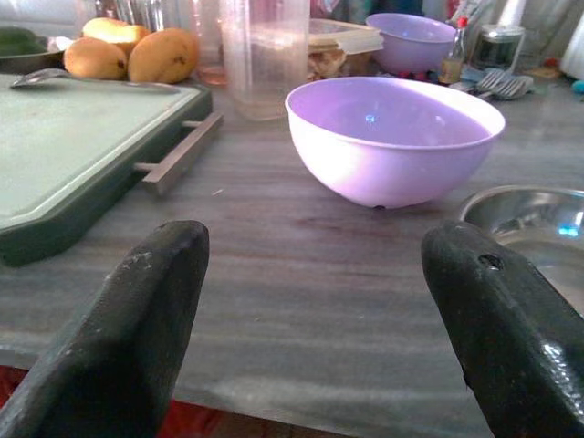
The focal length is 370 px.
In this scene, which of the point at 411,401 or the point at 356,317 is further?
the point at 356,317

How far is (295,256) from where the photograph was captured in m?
0.209

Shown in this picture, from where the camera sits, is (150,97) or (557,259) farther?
(150,97)

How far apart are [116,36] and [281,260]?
1.489ft

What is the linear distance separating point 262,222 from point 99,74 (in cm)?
33.7

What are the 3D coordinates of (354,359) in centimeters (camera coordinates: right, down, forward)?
(2.6, 6.1, 15.6)

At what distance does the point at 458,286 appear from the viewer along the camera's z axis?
0.261 feet

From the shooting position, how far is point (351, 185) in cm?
21.8

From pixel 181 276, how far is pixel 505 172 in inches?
11.80

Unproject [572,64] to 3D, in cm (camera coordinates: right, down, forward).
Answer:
(40.7, -22.4, 53.0)

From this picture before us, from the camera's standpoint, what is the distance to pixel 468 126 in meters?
0.251

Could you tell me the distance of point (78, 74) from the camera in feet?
1.430

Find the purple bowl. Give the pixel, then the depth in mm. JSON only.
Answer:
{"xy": [395, 138], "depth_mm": 287}

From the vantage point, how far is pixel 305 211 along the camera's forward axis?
0.246m

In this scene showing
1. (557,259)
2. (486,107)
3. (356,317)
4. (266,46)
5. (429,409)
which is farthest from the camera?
(266,46)

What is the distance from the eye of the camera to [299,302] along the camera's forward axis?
0.182 m

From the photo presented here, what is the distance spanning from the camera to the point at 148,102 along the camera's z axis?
0.365 metres

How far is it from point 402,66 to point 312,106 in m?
0.308
